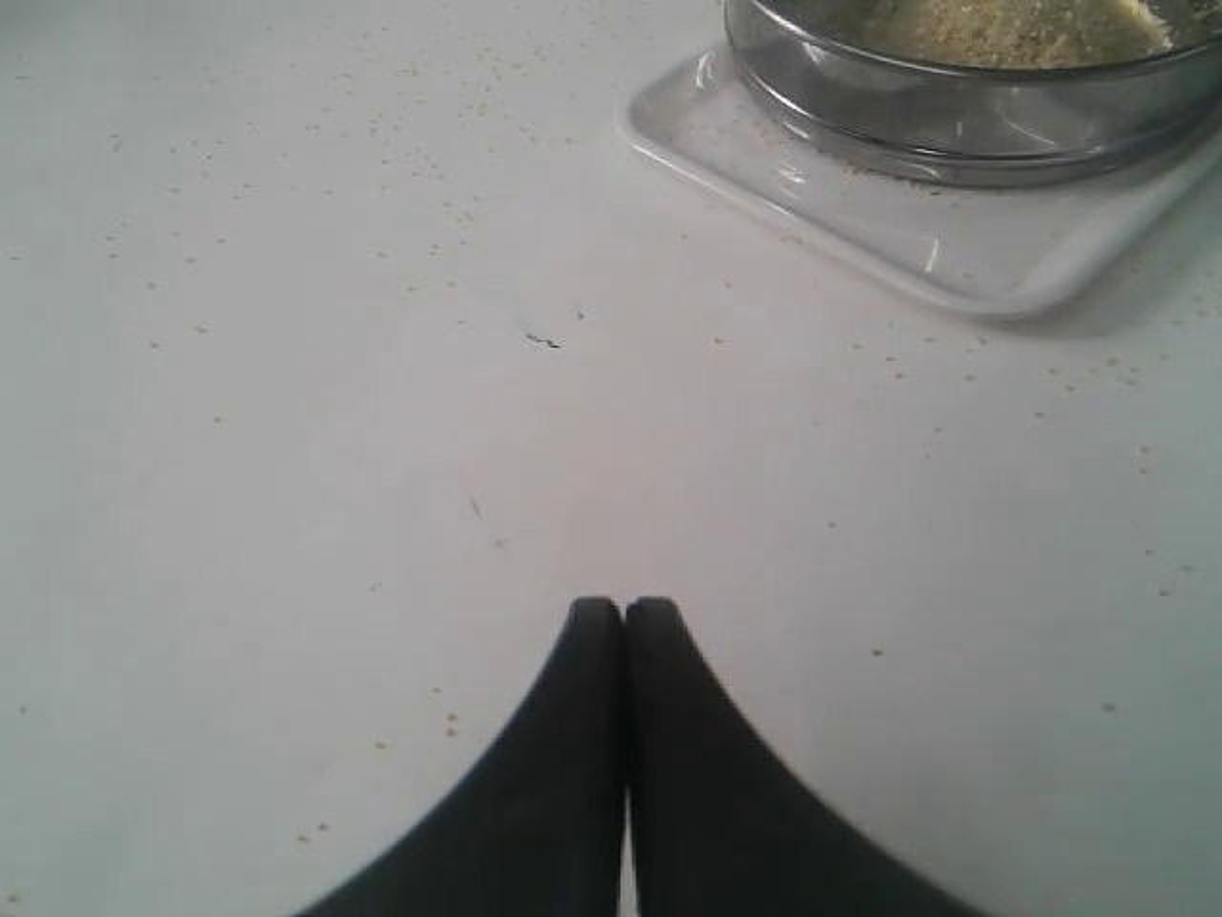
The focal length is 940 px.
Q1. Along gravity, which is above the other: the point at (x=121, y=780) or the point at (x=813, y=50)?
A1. point at (x=813, y=50)

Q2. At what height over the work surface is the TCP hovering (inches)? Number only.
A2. 3.8

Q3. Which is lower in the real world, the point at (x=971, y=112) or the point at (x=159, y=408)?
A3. point at (x=159, y=408)

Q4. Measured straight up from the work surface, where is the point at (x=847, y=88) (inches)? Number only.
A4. 1.4

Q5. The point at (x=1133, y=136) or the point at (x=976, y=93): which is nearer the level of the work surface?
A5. point at (x=1133, y=136)

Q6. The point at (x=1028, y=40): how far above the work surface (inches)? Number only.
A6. 1.2

